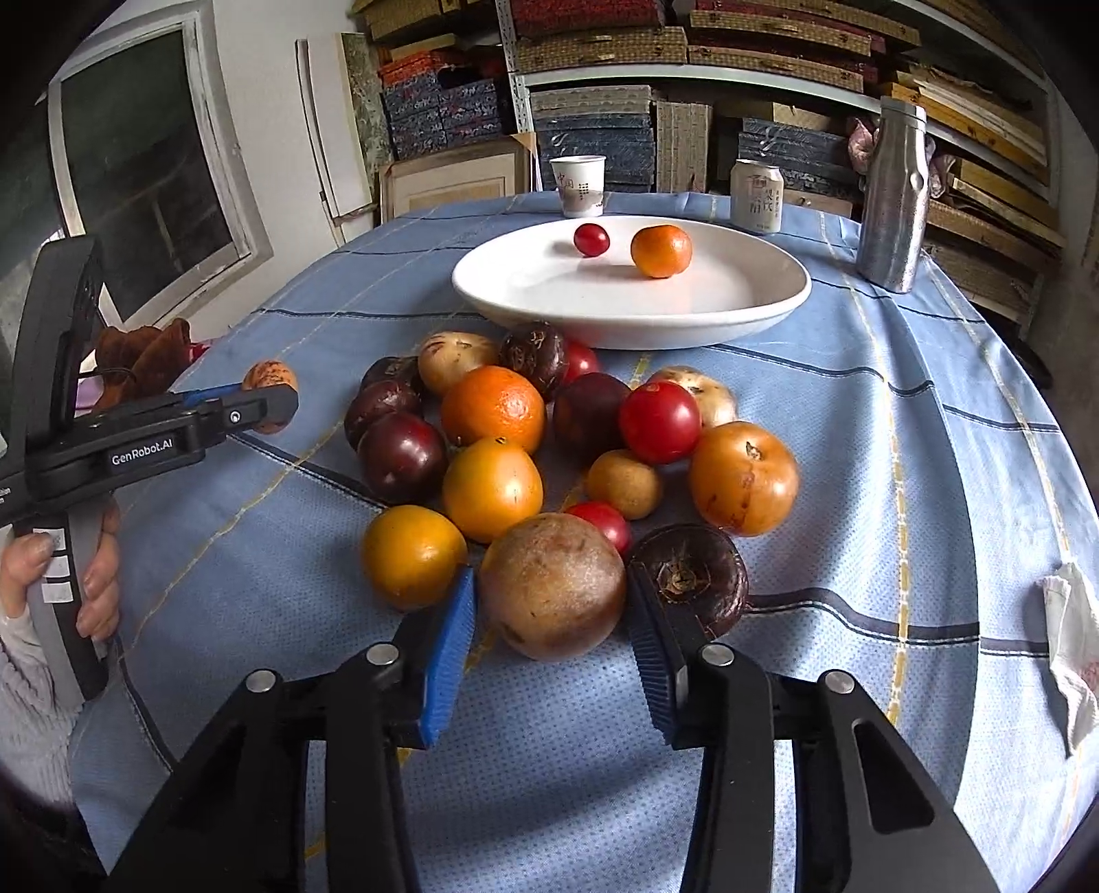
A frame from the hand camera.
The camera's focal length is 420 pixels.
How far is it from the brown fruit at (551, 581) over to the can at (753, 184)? 48.9 centimeters
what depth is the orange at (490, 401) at 16.8 centimeters from the camera.
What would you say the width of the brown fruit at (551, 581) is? The brown fruit at (551, 581): about 3.9 centimeters.
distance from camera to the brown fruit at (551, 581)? The camera is 10.6 centimeters from the brown fruit at (551, 581).
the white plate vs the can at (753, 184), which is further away That would be the can.
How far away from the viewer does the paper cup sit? The camera is 43.7 centimeters from the paper cup.
